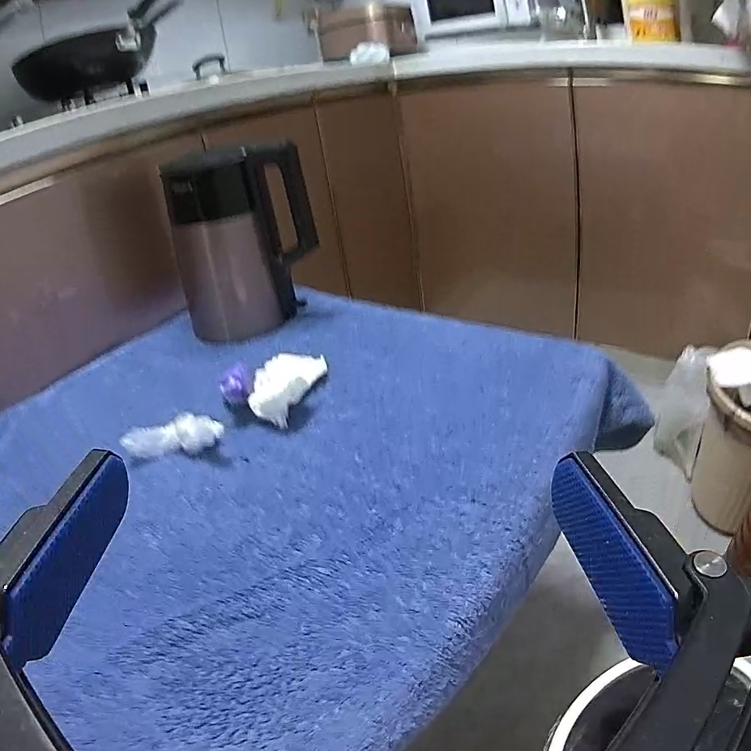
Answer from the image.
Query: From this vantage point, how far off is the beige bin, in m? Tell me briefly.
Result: Around 0.562 m.
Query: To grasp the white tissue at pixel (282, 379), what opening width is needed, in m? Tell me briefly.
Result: 0.051 m wide.
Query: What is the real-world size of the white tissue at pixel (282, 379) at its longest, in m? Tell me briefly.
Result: It's about 0.072 m long.
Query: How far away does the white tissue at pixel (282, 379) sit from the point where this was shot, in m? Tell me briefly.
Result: It's about 0.465 m away.
